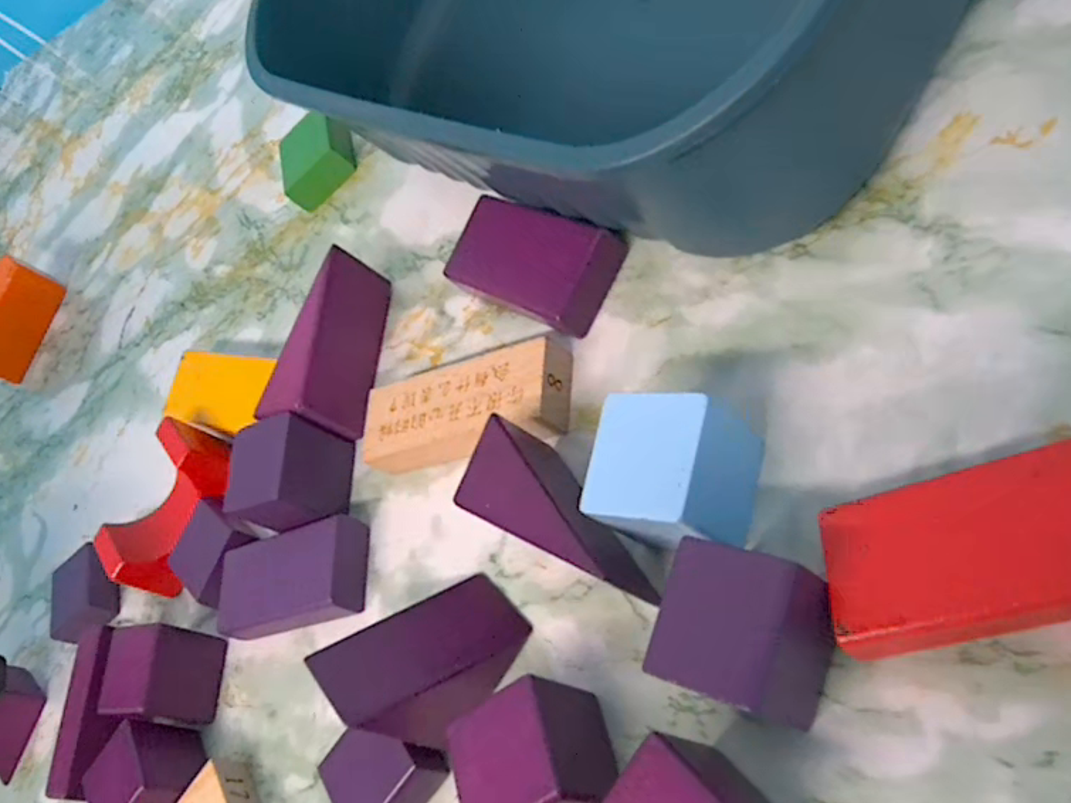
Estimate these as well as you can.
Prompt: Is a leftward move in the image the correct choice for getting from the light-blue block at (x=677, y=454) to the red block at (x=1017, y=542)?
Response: no

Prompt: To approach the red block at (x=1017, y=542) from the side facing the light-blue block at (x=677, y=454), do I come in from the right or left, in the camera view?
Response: left

